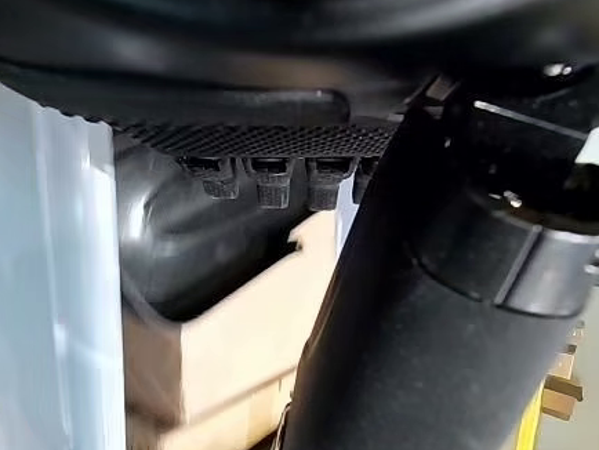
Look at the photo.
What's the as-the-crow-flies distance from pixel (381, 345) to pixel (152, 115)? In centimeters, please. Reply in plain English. It comes to 5.4 cm.
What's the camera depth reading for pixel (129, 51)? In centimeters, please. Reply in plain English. Pixel (129, 51) sits about 5.5 cm away.
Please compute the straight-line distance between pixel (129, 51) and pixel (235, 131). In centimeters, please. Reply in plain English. About 3.5 cm.
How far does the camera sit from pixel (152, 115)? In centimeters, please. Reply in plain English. Its depth is about 6.7 cm.
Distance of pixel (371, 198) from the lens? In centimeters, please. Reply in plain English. About 7.3 cm.
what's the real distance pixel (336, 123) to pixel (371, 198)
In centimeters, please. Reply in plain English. Somewhere around 1.5 cm.
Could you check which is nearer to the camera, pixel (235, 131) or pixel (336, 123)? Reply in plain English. Pretty sure it's pixel (336, 123).
